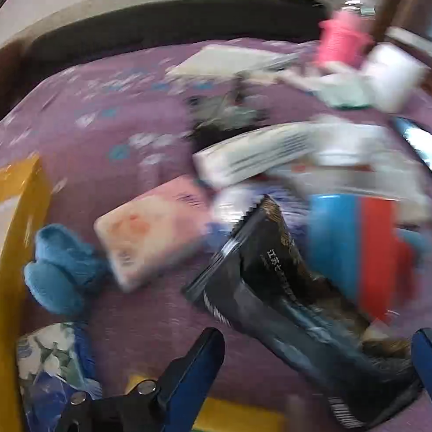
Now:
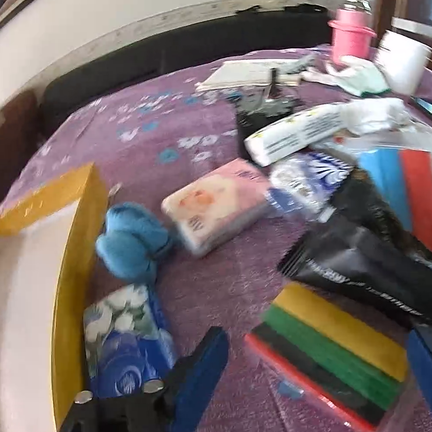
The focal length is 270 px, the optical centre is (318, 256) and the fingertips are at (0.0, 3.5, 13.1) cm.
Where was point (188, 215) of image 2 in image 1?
[120, 244]
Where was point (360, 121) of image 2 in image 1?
[327, 149]
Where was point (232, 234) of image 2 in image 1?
[165, 270]
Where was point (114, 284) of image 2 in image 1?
[43, 318]
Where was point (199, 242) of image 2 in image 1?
[127, 280]
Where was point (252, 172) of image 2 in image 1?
[195, 197]
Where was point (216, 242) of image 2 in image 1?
[147, 279]
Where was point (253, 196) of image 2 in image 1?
[189, 229]
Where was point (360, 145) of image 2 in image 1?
[319, 182]
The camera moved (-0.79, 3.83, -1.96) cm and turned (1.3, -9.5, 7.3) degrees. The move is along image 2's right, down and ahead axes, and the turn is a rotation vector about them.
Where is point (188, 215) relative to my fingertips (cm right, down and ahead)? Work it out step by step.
In image 1: (120, 244)
Lens distortion: too large to triangulate
Depth by eye ~ 16.7 cm
Right of the camera ~ -8.8 cm
Down from the camera ~ -2.8 cm
Offset = (right, down, depth) - fingertips = (-8.8, -2.8, 16.7) - (0.0, 3.5, 13.1) = (-8.8, -6.3, 3.6) cm
Would the fingertips close on that exact spot? no
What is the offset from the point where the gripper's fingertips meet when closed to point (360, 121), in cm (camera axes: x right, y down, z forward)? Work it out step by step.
In image 1: (327, 149)
Lens distortion: too large to triangulate
Depth by eye ~ 20.1 cm
Right of the camera ~ 3.5 cm
Down from the camera ~ -11.2 cm
Offset = (right, down, depth) - fingertips = (3.5, -11.2, 20.1) - (0.0, 3.5, 13.1) = (3.5, -14.7, 7.0) cm
Would the fingertips close on that exact spot? no
